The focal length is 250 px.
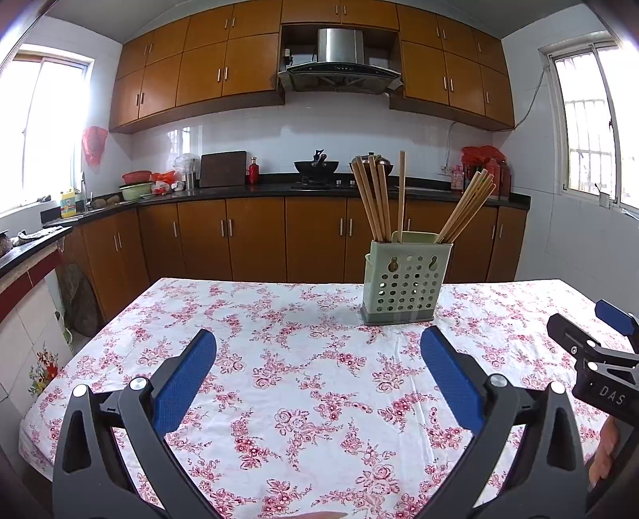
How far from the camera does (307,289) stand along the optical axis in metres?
0.495

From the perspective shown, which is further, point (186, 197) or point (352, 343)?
point (186, 197)

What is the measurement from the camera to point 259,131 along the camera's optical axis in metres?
1.806

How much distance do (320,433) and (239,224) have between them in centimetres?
143.5

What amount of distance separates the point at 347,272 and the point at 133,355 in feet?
4.667

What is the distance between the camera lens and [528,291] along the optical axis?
18.67 inches

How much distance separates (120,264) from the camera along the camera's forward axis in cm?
125.8

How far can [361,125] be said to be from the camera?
179.5 cm

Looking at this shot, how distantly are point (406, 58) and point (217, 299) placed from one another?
1.955 m

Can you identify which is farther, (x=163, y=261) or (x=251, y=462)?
(x=163, y=261)

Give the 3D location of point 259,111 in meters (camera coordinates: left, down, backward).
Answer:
(0.491, -1.231, -1.749)

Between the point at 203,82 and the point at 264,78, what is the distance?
47.8cm

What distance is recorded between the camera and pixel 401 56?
127.7 centimetres

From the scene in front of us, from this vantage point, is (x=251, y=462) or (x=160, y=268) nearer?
(x=251, y=462)

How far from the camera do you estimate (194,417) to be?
0.199 meters

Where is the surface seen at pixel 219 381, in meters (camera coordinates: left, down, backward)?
(0.120, 0.148, -0.256)

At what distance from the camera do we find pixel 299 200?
4.745ft
